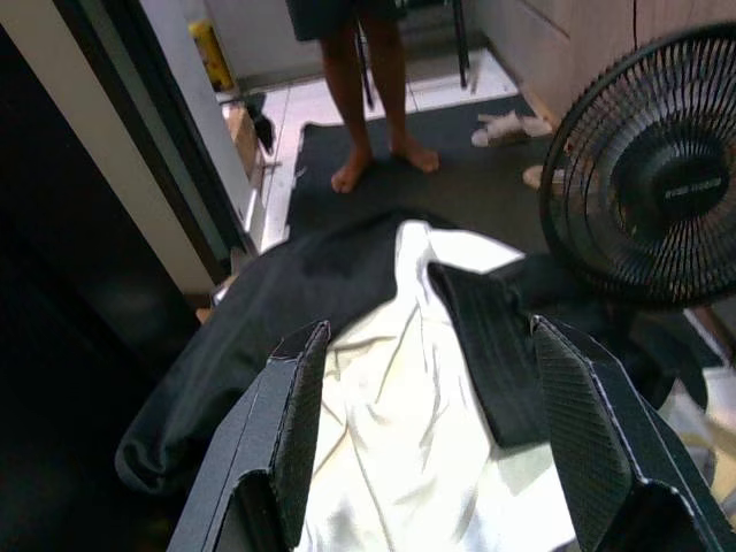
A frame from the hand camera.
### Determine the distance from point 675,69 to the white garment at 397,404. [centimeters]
Roughly 49.9 cm.

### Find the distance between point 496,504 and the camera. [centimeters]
Maybe 23.8 cm.

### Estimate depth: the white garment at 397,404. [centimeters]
The camera is 28.3 cm from the white garment at 397,404.

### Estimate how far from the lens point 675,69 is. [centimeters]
Somewhere near 51.4 cm.

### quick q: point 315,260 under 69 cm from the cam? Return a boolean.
true

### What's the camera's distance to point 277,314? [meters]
Roughly 0.311 m.

